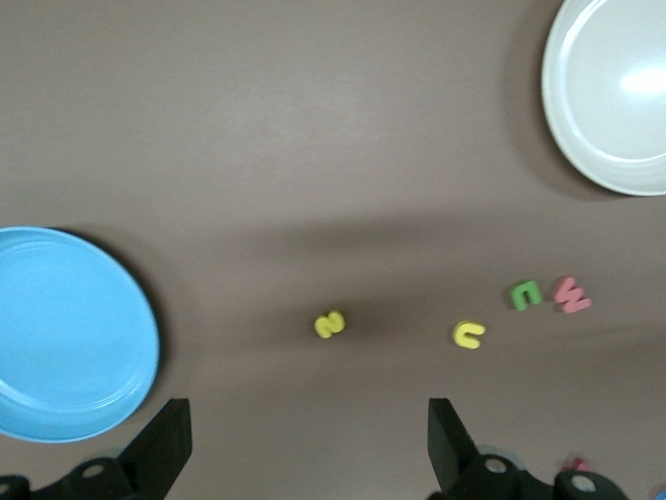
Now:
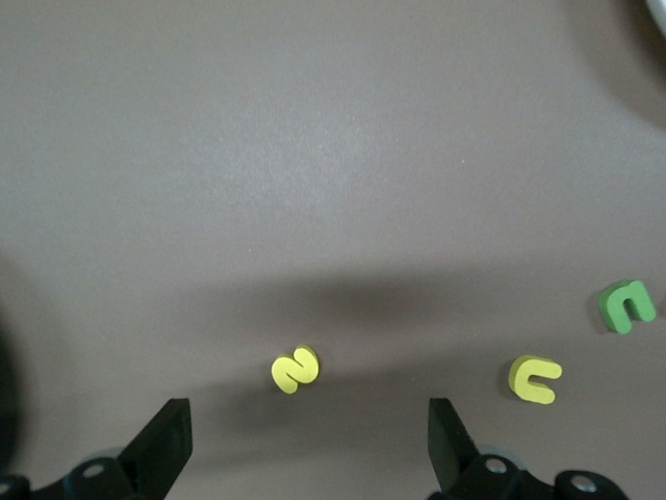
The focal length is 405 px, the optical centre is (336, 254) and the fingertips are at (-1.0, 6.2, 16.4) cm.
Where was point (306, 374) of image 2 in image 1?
[336, 327]
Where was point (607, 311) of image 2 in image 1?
[513, 297]
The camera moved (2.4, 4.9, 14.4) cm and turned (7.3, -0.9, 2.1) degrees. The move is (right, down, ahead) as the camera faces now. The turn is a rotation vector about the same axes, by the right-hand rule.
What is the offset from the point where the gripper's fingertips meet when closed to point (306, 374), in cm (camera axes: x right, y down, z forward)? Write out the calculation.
Match in image 1: (336, 327)
Lens distortion: small
With the camera's turn undone = (336, 327) rotated by (-7.3, 0.9, -2.1) degrees = (346, 382)
Disparity in x = 346 - 306 = 40 px
Pixels from centre = 346 - 336 = 10 px
Depth = (focal length · move right - pixels from centre · move ahead) / disparity = (405 · 2.4 - 10 · 14.4) / 40 = (972 - 144) / 40 = 828 / 40 = 20.7 cm
Right of the camera = (x - centre x) · depth / focal length = (306 - 336) · 20.7 / 405 = -1.5 cm
Down from the camera = (y - centre y) · depth / focal length = (374 - 254) · 20.7 / 405 = 6.1 cm
Offset = (right, down, depth) - fingertips = (-1.5, 6.1, 20.7) - (-1.0, 6.2, 16.4) = (-0.5, -0.1, 4.3) cm
If I closed now, would that point be between the fingertips? no
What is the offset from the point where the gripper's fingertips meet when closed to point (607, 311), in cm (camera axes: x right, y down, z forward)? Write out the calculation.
Match in image 1: (513, 297)
Lens distortion: small
With the camera's turn undone = (513, 297) rotated by (-7.3, 0.9, -2.1) degrees = (527, 344)
Disparity in x = 527 - 607 = -80 px
Pixels from centre = 527 - 336 = 191 px
Depth = (focal length · move right - pixels from centre · move ahead) / disparity = (405 · 2.4 - 191 · 14.4) / (-80) = (972 - 2750.4) / (-80) = -1778.4 / (-80) = 22.2 cm
Right of the camera ≈ 15.1 cm
Down from the camera ≈ 3.2 cm
Offset = (right, down, depth) - fingertips = (15.1, 3.2, 22.2) - (-1.0, 6.2, 16.4) = (16.1, -3.0, 5.8) cm
If I closed now, would that point be between the fingertips? no
